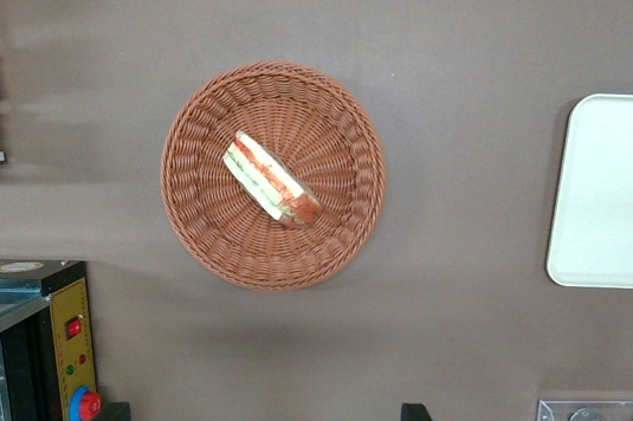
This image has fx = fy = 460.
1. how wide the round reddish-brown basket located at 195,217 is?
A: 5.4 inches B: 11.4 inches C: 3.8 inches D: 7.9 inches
B: 11.4 inches
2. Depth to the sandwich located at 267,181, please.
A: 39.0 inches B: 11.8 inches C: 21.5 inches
C: 21.5 inches
